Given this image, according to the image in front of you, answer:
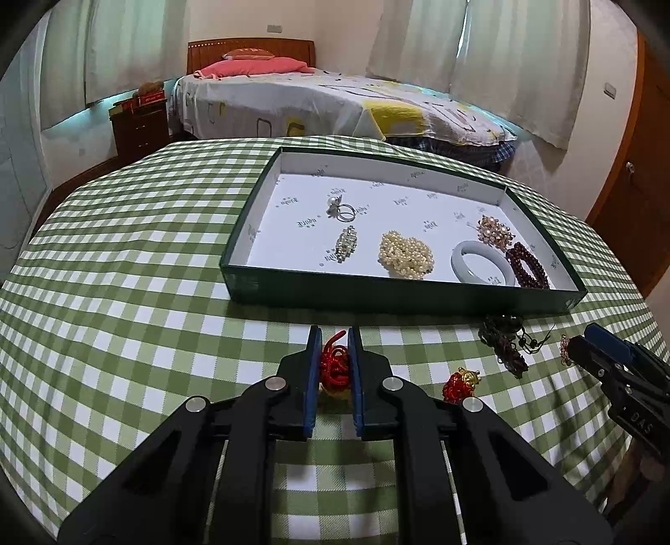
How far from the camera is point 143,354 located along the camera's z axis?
12.5 centimetres

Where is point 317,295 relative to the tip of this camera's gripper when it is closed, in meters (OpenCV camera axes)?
(-0.011, -0.020, 0.027)

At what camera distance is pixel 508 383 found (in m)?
0.140

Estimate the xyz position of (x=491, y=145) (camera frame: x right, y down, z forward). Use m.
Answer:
(0.802, -0.644, 1.038)

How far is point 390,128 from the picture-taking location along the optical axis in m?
0.538

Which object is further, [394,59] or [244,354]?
[394,59]

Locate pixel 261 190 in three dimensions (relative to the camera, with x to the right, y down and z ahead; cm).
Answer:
(-6.9, -7.4, 22.5)

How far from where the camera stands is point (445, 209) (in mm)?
293

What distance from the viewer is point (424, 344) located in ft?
0.524

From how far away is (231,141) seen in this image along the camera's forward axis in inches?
14.83

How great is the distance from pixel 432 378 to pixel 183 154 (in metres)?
0.455

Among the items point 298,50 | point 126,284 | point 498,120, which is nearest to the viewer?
point 126,284

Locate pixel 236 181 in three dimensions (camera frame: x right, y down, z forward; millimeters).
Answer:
(-121, -109, 288)

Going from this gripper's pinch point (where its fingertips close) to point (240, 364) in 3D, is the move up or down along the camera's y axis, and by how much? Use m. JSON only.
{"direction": "down", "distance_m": 0.020}

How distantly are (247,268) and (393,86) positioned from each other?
1.797 meters

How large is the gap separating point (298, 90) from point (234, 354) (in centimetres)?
69.6

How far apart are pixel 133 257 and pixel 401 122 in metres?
0.616

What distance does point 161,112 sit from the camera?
4.321 ft

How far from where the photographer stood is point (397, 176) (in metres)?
0.313

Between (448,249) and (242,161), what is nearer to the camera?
(448,249)

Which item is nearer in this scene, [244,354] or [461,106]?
[244,354]

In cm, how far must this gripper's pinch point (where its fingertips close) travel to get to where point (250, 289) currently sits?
6.2

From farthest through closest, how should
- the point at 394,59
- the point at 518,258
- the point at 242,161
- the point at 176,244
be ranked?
1. the point at 394,59
2. the point at 242,161
3. the point at 518,258
4. the point at 176,244

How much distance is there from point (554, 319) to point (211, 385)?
296 millimetres

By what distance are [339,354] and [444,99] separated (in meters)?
1.906

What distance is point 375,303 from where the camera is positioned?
16.5 centimetres

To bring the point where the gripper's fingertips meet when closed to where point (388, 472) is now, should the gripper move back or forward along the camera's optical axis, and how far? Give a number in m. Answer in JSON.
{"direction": "back", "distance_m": 0.030}
